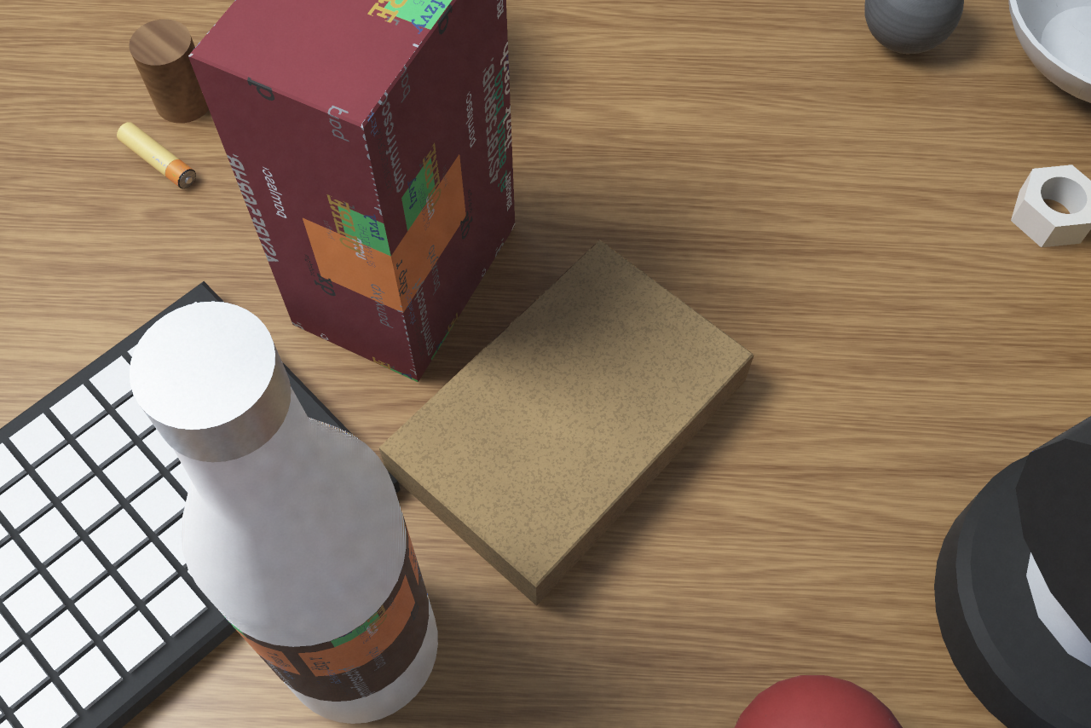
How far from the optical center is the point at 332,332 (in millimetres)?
495

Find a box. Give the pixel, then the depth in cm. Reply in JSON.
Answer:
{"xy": [566, 418], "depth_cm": 46.1}

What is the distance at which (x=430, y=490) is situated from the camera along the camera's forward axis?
44.7 cm

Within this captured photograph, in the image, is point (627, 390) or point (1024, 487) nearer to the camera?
point (1024, 487)

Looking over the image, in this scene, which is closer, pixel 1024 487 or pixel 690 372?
pixel 1024 487

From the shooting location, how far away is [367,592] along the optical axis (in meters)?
0.318

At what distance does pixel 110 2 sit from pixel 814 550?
44.3 cm

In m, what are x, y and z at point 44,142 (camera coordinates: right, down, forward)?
(-0.240, -0.106, 0.557)

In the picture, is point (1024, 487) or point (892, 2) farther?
point (892, 2)

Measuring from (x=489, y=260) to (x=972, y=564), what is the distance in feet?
0.779

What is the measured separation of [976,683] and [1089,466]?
13.5 centimetres

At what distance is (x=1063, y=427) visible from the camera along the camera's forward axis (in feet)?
1.601

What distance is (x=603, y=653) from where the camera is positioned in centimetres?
44.4

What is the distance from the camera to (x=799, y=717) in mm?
380

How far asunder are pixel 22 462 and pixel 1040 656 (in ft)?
1.289

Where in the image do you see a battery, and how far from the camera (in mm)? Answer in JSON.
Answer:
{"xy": [156, 155], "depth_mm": 541}

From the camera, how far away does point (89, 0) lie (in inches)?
23.63

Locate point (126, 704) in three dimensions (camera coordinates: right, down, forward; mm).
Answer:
(-152, 124, 422)

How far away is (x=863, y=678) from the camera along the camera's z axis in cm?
44.0
